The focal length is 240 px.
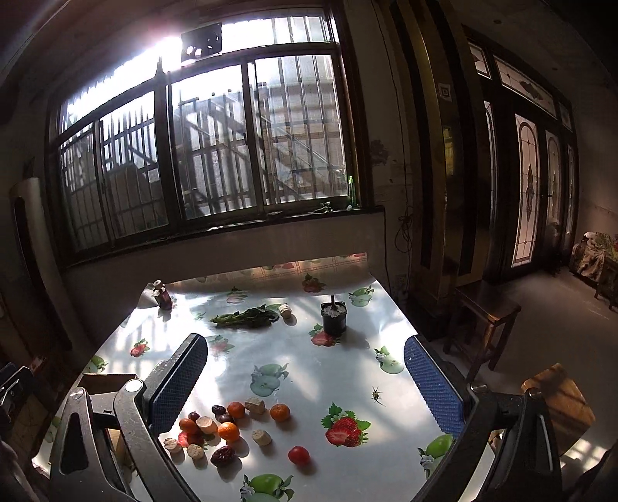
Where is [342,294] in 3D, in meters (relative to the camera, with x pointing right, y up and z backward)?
(0.115, -0.085, -0.723)

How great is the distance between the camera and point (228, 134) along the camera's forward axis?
1.308 meters

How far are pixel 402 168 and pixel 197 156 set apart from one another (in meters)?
1.358

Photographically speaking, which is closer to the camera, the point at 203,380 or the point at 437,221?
the point at 203,380

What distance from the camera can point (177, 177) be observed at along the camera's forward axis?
137.8 cm

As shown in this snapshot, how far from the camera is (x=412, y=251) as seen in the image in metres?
1.564

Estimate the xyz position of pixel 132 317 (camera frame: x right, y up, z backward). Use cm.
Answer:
(-62.5, -18.2, -67.8)

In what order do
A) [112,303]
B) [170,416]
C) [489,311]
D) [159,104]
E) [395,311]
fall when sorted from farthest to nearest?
1. [112,303]
2. [159,104]
3. [489,311]
4. [395,311]
5. [170,416]

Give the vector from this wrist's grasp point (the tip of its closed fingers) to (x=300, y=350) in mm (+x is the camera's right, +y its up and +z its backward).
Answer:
(-13, -154, -388)

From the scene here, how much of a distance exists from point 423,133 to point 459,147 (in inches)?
9.53

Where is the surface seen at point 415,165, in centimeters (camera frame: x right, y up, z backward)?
(70.6, 65.2, -130.0)

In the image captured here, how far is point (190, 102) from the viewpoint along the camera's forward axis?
1.182m

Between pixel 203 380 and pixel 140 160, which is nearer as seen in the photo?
pixel 203 380

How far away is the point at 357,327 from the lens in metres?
0.567

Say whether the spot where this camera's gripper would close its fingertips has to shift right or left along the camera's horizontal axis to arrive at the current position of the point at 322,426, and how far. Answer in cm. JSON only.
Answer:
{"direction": "right", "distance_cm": 2.7}

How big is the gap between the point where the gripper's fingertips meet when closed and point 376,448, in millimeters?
299

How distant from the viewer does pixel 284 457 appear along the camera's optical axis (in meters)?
0.277

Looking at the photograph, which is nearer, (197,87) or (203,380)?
(203,380)

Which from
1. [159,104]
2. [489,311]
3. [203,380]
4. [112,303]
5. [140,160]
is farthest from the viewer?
[112,303]

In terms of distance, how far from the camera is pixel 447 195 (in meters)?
1.098

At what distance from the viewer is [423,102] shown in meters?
1.014

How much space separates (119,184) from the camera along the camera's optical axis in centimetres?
133.4

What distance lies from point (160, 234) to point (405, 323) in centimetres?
163.3

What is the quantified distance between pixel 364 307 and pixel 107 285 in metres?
1.937

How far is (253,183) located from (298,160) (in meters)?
0.327

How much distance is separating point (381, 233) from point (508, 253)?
1.574 m

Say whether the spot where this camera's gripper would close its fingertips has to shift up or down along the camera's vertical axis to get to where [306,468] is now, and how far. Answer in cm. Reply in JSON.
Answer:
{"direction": "down", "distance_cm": 26.1}
